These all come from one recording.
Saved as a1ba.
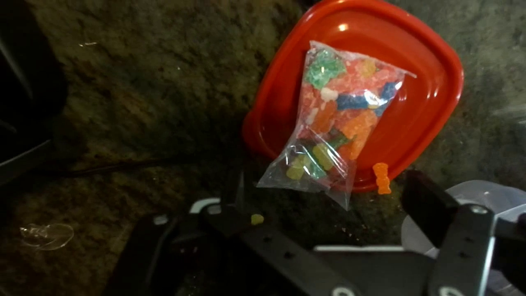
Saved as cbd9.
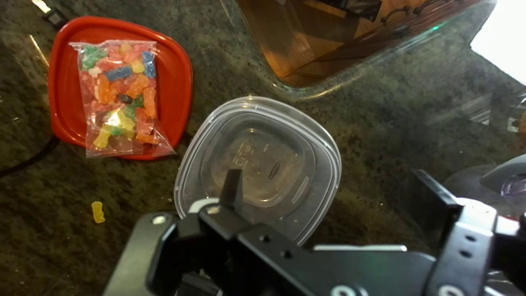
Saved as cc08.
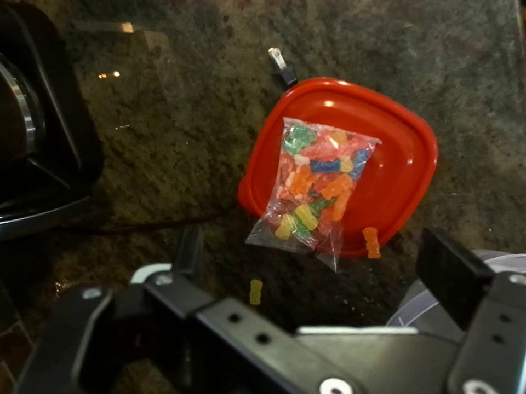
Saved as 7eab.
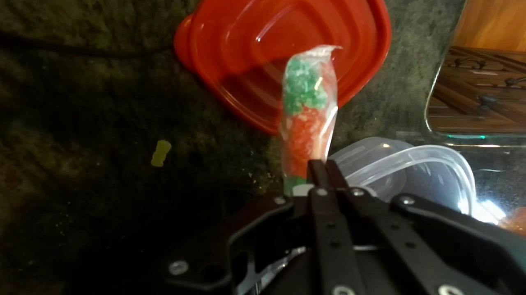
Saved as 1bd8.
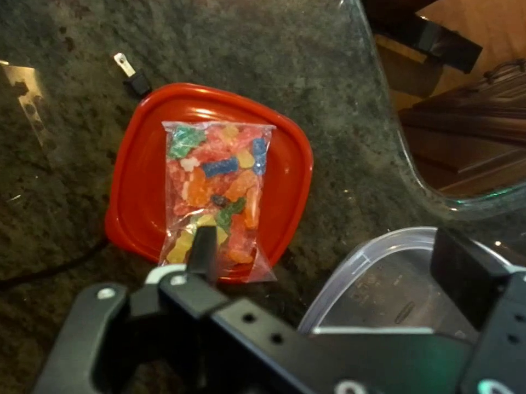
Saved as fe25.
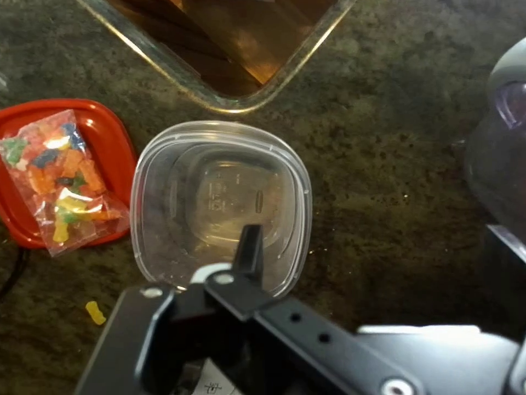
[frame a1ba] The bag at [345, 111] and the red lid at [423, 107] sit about 78 mm from each other.
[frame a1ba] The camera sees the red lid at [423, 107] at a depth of 259 mm.
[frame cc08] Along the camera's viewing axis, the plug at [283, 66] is 351 mm out.
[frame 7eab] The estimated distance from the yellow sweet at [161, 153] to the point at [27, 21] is 147 mm.
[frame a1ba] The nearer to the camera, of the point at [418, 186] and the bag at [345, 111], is the point at [418, 186].
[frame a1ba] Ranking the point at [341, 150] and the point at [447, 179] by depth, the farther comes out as the point at [447, 179].
